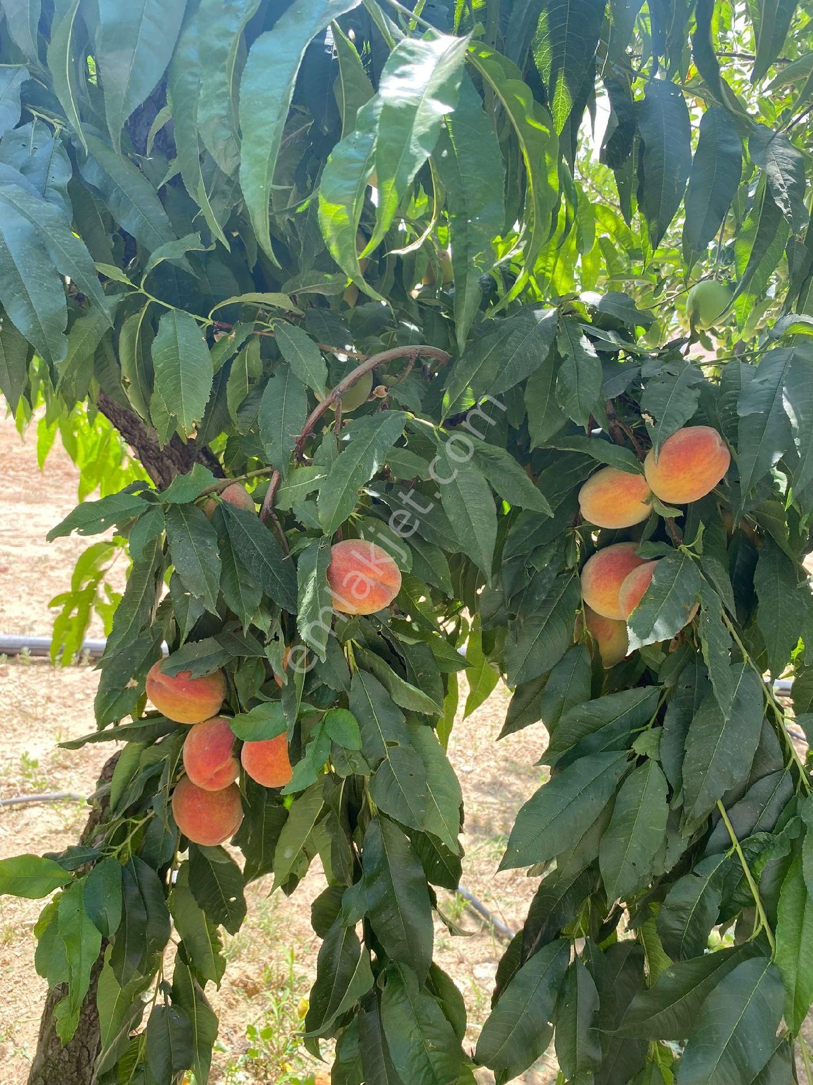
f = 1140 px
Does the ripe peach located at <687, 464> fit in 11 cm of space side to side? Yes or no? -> yes
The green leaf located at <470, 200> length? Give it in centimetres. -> Around 17.5 cm, longest side.
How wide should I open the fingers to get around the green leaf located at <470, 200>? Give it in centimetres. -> It measures about 3.6 cm.
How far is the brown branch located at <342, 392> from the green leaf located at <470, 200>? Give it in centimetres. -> That's roughly 26.4 cm.
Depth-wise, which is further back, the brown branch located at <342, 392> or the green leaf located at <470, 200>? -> The brown branch.
